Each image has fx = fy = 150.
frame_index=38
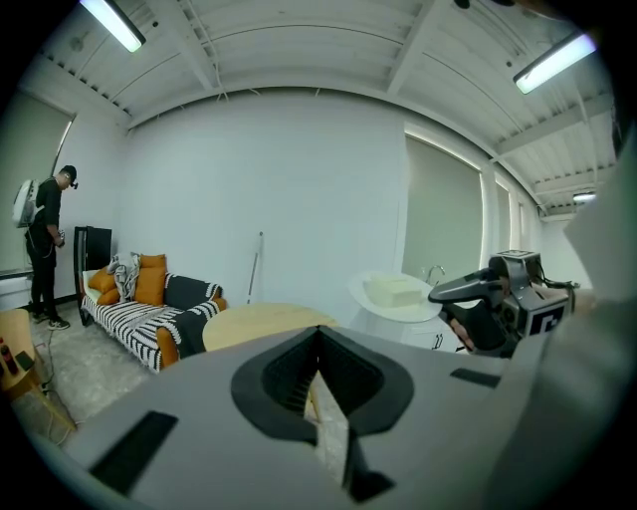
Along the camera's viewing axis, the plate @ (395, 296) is 0.196 m out.
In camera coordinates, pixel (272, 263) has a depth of 1.187 m.
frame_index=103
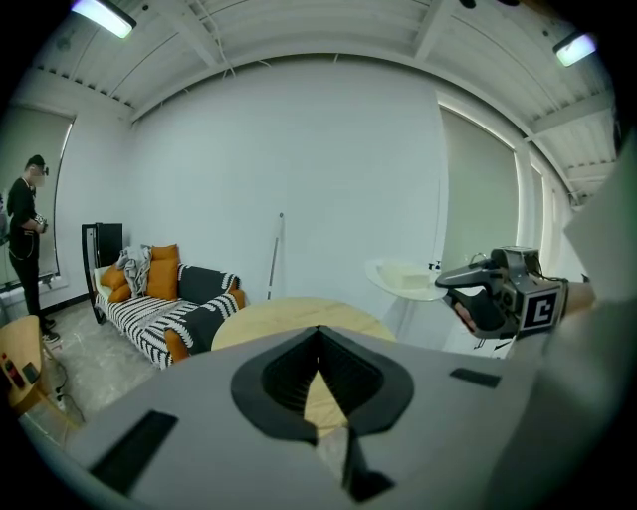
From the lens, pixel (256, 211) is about 1.029 m away.
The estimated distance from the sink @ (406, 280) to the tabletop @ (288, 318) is 0.465 m.
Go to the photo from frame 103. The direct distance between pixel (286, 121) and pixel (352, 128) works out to 0.506 m.
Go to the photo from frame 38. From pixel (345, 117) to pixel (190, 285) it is 2.136 m.
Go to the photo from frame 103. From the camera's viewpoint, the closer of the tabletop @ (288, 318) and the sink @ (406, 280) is the sink.
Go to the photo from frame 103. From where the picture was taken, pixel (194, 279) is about 1.057 m away.
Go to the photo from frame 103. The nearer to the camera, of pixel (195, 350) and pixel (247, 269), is pixel (195, 350).
